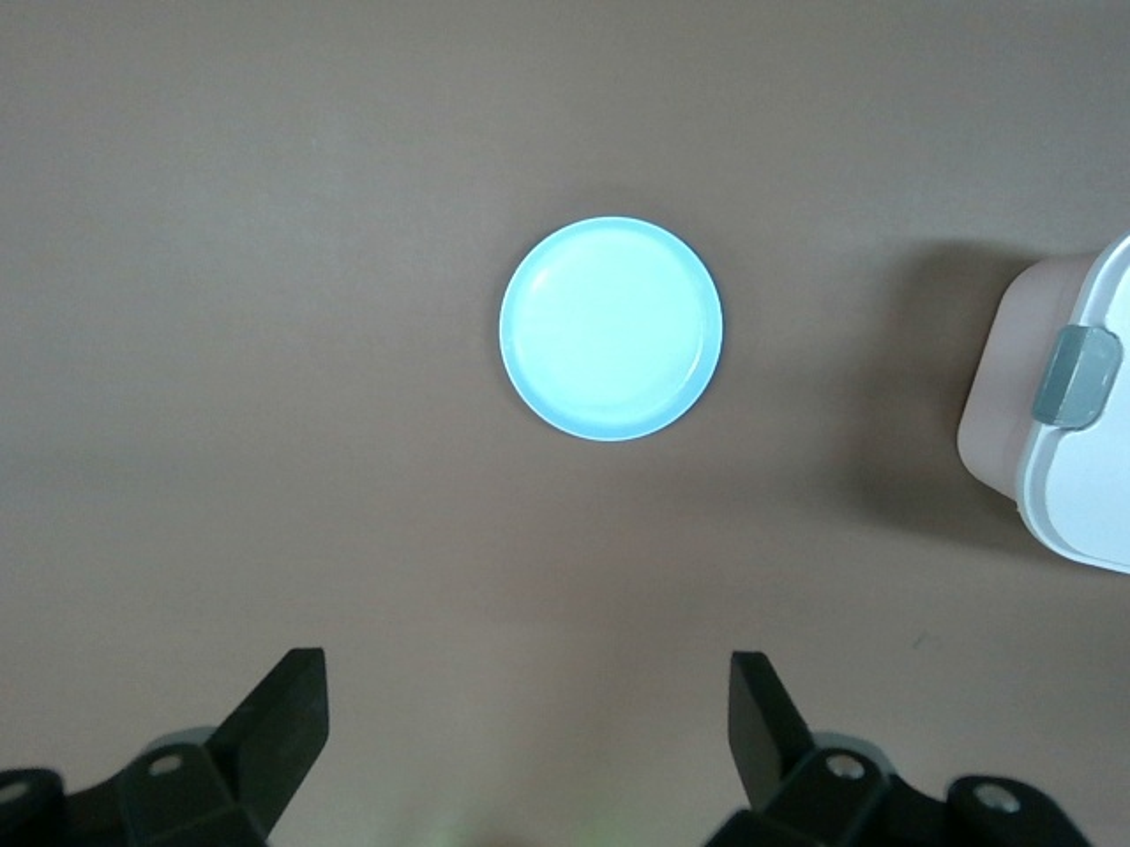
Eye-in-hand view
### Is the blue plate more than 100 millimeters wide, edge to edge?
yes

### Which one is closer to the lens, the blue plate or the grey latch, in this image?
grey latch

